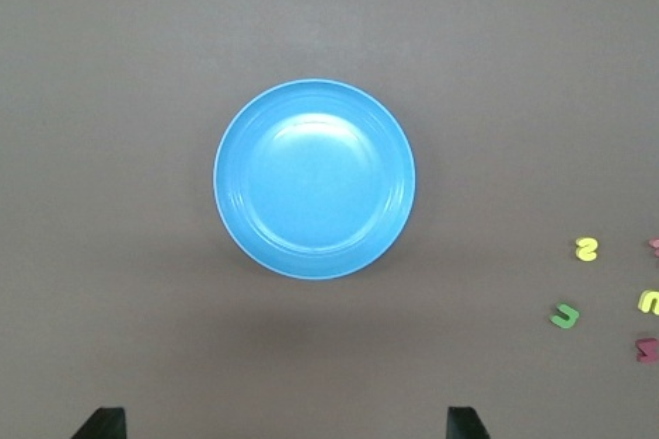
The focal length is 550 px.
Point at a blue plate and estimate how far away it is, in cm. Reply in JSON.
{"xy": [313, 180], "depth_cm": 55.0}
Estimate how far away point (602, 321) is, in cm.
58.2
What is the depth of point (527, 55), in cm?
54.1
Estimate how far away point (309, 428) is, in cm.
59.7
